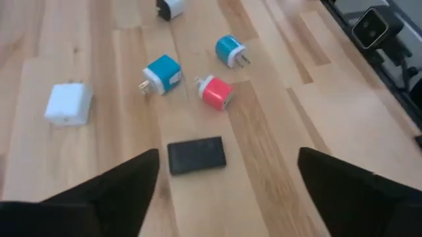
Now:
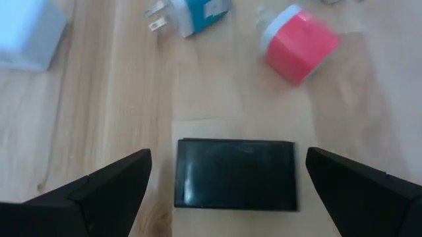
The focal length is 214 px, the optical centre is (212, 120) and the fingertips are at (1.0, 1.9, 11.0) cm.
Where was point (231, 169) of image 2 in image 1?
[194, 152]
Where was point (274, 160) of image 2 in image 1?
[214, 145]
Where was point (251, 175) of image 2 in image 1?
[204, 153]
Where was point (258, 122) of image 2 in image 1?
[205, 130]
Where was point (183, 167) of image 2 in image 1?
[171, 156]
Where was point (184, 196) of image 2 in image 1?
[175, 167]
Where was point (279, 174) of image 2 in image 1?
[216, 150]
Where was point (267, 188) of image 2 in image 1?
[212, 157]
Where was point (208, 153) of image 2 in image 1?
[182, 148]
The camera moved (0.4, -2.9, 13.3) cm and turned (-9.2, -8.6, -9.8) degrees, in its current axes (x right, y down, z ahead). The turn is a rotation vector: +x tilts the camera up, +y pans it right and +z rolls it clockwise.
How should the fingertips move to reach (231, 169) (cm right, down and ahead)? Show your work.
Match in image 1: (194, 152)
Lens distortion: small
Corrected for the turn = (194, 152) rotated by (9.2, 8.6, 9.8) degrees = (224, 117)
Disparity in y = 117 - 169 = -52 px
Pixels from centre = 117 - 120 = -3 px
Depth = (focal length * move down - pixels from centre * move ahead) / disparity = (214 * (-2.9) - (-3) * 13.3) / (-52) = (-620.6 - (-39.9)) / (-52) = -580.7 / (-52) = 11.2 cm
Right of the camera = (x - centre x) * depth / focal length = (231 - 212) * 11.2 / 214 = 1.0 cm
Down from the camera = (y - centre y) * depth / focal length = (169 - 120) * 11.2 / 214 = 2.6 cm
From the fingertips = (right, down, depth) - fingertips = (1.0, 2.6, 11.2) - (1.0, 1.9, 11.0) = (0.0, 0.7, 0.2) cm
Between the fingers? yes
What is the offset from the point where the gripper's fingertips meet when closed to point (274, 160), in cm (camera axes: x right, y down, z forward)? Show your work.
Match in image 1: (214, 145)
Lens distortion: small
Corrected for the turn = (214, 145) rotated by (9.2, 8.6, 9.8) degrees = (245, 113)
Disparity in y = 113 - 160 = -47 px
Pixels from centre = 113 - 120 = -7 px
Depth = (focal length * move down - pixels from centre * move ahead) / disparity = (214 * (-2.9) - (-7) * 13.3) / (-47) = (-620.6 - (-93.1)) / (-47) = -527.5 / (-47) = 11.2 cm
Right of the camera = (x - centre x) * depth / focal length = (274 - 212) * 11.2 / 214 = 3.2 cm
Down from the camera = (y - centre y) * depth / focal length = (160 - 120) * 11.2 / 214 = 2.1 cm
From the fingertips = (right, down, depth) - fingertips = (3.2, 2.1, 11.2) - (1.0, 1.9, 11.0) = (2.2, 0.2, 0.2) cm
Between the fingers? maybe
